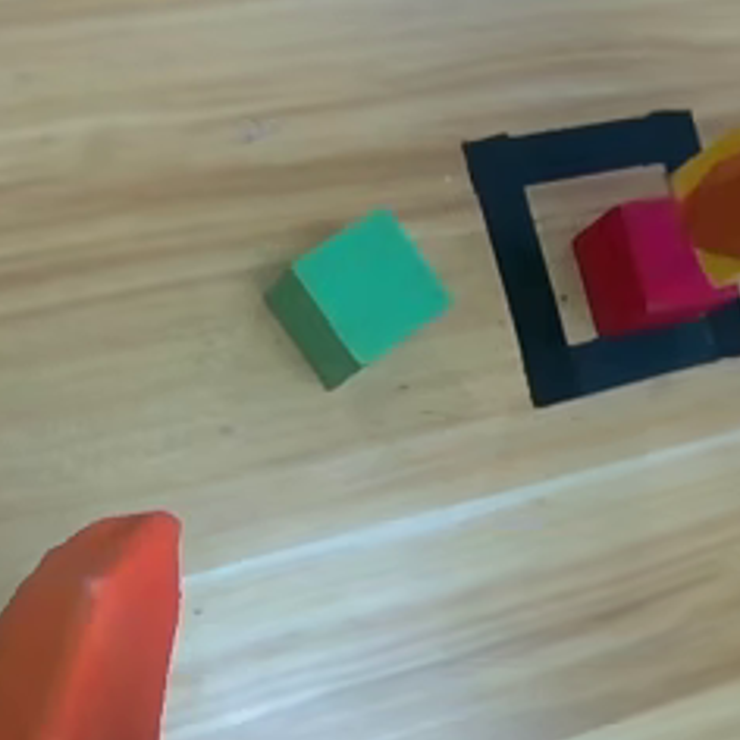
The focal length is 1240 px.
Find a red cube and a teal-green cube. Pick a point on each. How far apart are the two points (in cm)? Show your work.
Red cube: pixel (638, 264), depth ~ 43.2 cm
Teal-green cube: pixel (359, 296), depth ~ 39.6 cm
Offset in the image plane ~ 9.7 cm
Depth offset = 43.2 - 39.6 = 3.6 cm
Straight-line distance = sqrt(offset in the image plane**2 + depth offset**2) = sqrt(9.7**2 + 3.6**2) = 10.3 cm
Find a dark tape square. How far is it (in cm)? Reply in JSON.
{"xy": [525, 271], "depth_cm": 46.2}
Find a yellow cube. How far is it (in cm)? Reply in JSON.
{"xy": [722, 264], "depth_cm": 39.7}
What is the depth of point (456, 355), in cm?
44.8
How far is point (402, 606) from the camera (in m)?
0.430
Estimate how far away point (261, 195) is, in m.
0.432
